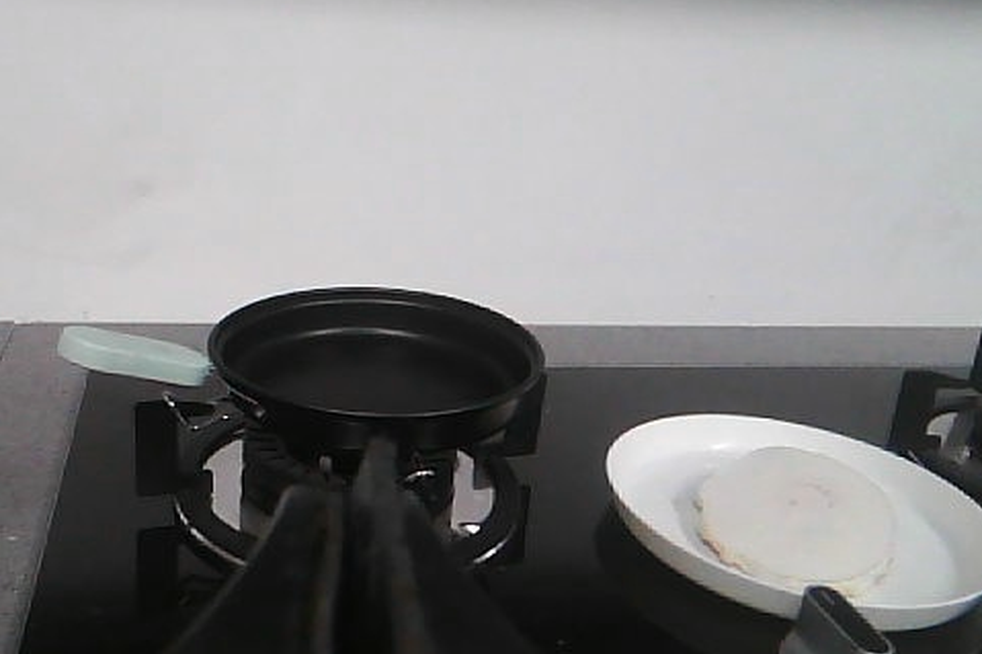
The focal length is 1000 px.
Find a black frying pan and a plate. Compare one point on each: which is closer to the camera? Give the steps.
Black frying pan: at (333, 365), depth ≈ 54.3 cm
Plate: at (948, 560), depth ≈ 48.8 cm
Compare the depths: 48.8 < 54.3
Closer: plate
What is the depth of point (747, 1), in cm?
73.1
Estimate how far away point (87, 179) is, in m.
0.711
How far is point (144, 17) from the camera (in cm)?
67.2
